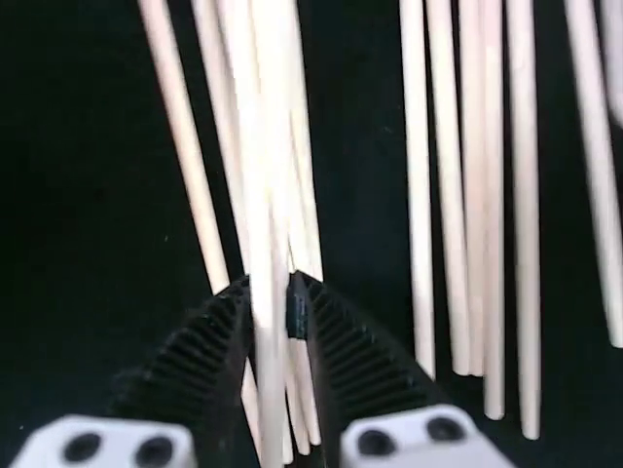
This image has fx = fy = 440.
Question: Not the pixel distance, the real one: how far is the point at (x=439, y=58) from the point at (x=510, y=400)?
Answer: Estimated: 12.1 centimetres.

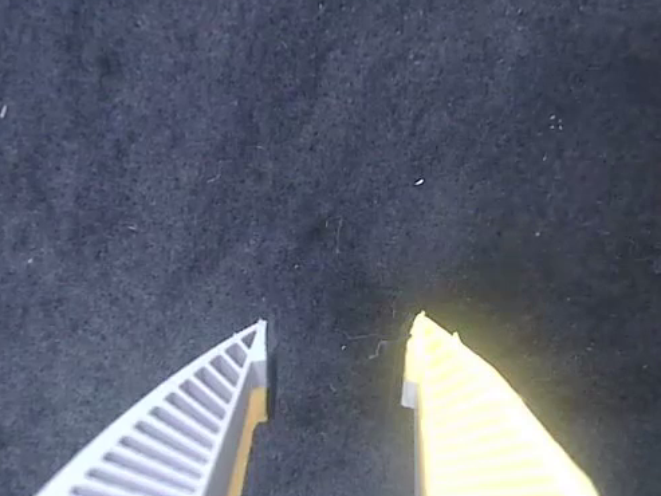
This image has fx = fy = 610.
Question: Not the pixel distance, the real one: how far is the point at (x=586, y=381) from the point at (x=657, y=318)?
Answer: Estimated: 2.3 centimetres.

